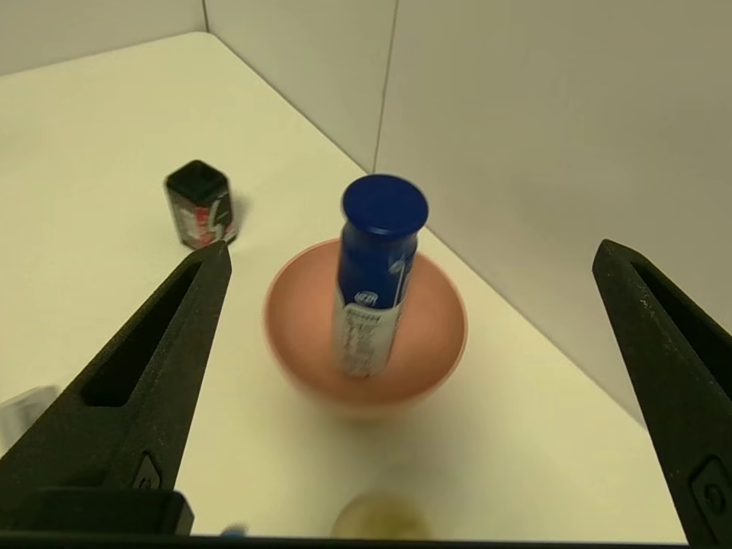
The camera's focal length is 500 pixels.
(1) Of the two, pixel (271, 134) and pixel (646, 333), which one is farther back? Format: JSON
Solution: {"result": "pixel (271, 134)"}
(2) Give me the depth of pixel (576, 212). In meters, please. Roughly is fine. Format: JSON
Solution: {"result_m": 0.38}
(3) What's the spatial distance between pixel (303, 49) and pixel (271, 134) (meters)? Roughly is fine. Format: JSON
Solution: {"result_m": 0.11}
